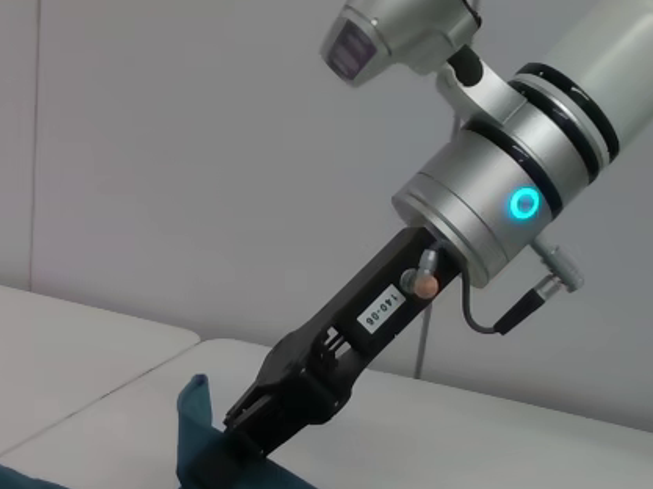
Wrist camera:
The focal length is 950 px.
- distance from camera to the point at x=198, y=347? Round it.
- 81cm.
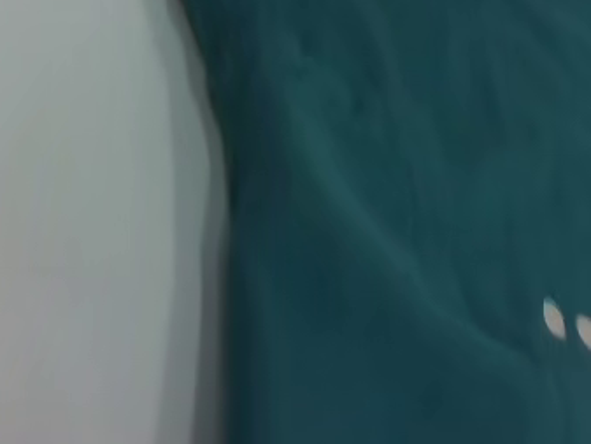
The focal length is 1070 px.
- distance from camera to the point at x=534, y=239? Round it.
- 39cm.
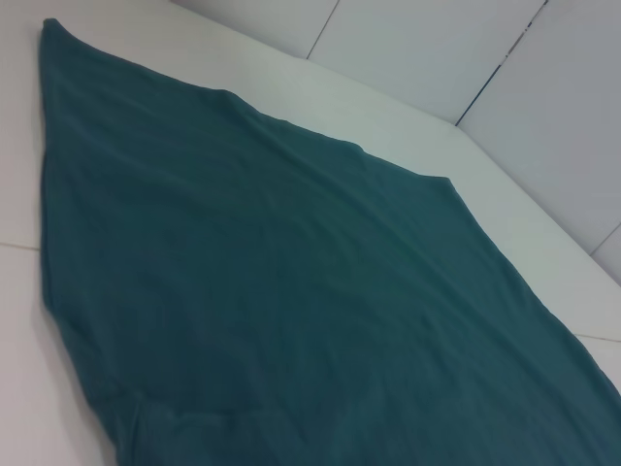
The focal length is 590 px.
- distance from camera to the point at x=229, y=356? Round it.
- 33cm.
